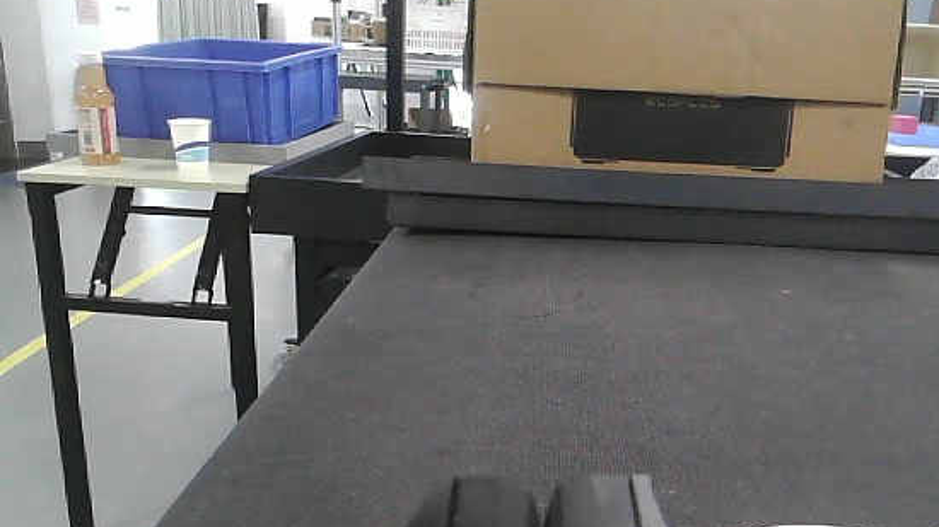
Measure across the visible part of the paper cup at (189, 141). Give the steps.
True size ≈ 8.5 cm
Edge pixels: (189, 118), (189, 169)
Size in the image = 169 − 118 = 51 px
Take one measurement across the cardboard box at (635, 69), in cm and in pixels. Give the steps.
True size ≈ 45.7 cm
Edge pixels: (473, 62), (895, 81)
Size in the image = √((895 − 473)² + (81 − 62)²) = 422 px
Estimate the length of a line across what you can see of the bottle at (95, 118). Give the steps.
True size ≈ 18.7 cm
Edge pixels: (89, 53), (101, 165)
Size in the image = √((101 − 89)² + (165 − 53)²) = 113 px
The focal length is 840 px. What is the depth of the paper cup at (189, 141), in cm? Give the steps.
Distance = focal length × true size ÷ size in the image = 840 × 8.5 ÷ 51 = 140.0 cm
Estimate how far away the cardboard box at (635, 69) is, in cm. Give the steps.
Distance = focal length × true size ÷ size in the image = 840 × 45.7 ÷ 422 = 91.0 cm
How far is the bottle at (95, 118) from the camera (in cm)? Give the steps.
Distance = focal length × true size ÷ size in the image = 840 × 18.7 ÷ 113 = 139.0 cm
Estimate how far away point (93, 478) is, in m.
1.763
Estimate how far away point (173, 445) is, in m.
1.890
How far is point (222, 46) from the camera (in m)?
1.862
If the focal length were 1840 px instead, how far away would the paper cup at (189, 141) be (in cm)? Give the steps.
Distance = focal length × true size ÷ size in the image = 1840 × 8.5 ÷ 51 = 306.7 cm
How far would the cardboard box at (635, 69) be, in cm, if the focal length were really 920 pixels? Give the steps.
Distance = focal length × true size ÷ size in the image = 920 × 45.7 ÷ 422 = 99.6 cm
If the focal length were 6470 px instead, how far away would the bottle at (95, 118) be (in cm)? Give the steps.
Distance = focal length × true size ÷ size in the image = 6470 × 18.7 ÷ 113 = 1070.7 cm
